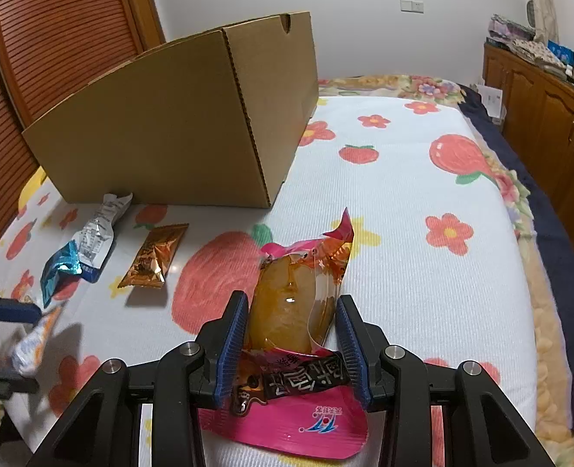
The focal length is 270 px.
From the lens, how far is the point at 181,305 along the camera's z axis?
144 millimetres

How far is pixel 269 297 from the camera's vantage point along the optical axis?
103 mm

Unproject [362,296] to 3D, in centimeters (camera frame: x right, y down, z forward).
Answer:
(3.9, 3.2, 13.1)

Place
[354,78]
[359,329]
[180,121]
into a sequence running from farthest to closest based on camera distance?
1. [354,78]
2. [180,121]
3. [359,329]

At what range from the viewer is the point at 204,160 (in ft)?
0.531

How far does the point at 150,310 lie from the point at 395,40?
2110 millimetres

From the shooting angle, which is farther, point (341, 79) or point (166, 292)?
point (341, 79)

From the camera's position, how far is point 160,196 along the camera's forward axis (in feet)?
0.670

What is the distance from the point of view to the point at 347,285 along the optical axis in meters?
0.137

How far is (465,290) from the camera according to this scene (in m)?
0.119

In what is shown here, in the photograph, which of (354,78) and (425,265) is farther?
(354,78)

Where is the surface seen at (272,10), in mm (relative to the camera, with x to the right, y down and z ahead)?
(-110, -1604, 1418)

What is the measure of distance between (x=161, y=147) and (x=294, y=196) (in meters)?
0.101

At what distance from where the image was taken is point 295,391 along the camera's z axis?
0.093 metres

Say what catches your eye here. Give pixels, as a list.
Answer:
- cabinet (566, 117)

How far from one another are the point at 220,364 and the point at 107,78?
0.173 meters

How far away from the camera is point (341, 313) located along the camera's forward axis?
0.099 metres

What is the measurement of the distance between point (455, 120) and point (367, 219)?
0.198 meters
